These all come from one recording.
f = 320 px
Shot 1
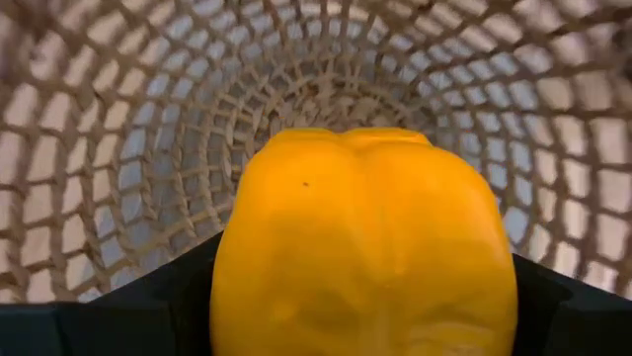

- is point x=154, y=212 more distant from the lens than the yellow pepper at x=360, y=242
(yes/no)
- Yes.
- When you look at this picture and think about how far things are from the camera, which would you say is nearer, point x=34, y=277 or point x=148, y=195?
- Point x=34, y=277.
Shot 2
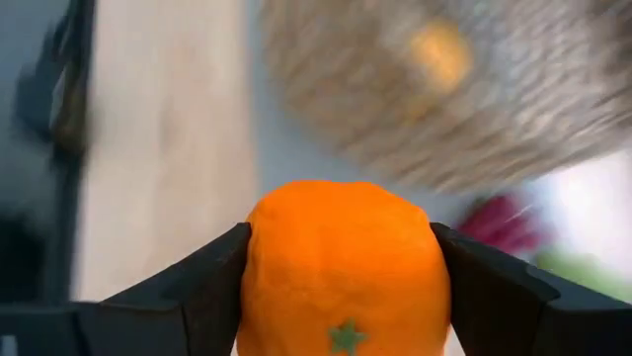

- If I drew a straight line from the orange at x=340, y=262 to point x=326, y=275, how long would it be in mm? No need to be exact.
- ~5 mm.
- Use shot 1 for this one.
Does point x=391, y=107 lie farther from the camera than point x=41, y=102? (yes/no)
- Yes.
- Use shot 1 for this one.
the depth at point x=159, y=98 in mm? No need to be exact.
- ~242 mm.
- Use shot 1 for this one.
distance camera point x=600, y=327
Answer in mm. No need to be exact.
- ~50 mm.
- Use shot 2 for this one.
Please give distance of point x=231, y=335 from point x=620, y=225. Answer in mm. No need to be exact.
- ~567 mm.
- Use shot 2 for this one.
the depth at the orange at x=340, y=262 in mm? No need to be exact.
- ~85 mm.
